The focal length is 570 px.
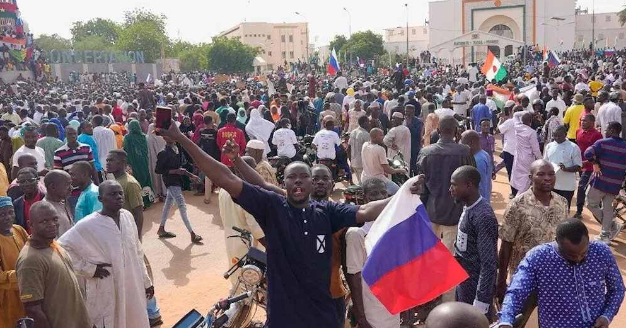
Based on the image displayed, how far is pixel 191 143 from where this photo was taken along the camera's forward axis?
3.01 m

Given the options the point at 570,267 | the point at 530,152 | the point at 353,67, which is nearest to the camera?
the point at 570,267

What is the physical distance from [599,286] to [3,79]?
49.8m

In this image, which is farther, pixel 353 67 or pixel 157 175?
pixel 353 67

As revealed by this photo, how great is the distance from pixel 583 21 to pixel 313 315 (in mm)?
77895

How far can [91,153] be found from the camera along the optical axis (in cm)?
853

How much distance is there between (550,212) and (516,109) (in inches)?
273

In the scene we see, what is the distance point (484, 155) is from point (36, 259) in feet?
15.9

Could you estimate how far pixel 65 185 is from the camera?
4.97 metres

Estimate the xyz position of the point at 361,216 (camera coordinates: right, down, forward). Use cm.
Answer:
(28, 31, 329)

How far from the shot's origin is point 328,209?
3265mm

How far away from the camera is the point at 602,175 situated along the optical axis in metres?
7.24

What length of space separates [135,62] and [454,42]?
39207 mm

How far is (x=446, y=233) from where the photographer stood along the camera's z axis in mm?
5965

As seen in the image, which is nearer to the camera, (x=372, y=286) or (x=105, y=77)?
(x=372, y=286)

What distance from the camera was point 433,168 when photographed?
236 inches

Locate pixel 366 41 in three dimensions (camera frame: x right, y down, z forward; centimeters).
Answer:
(649, -1480, 6823)

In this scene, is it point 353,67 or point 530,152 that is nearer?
point 530,152

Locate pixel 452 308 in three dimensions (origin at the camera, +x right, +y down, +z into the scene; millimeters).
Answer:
(515, 530, 2072)

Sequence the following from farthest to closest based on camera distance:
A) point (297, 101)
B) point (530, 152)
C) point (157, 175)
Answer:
1. point (297, 101)
2. point (157, 175)
3. point (530, 152)

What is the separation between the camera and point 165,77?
43.7 meters

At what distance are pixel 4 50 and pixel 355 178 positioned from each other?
4363 cm

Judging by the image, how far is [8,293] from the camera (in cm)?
416
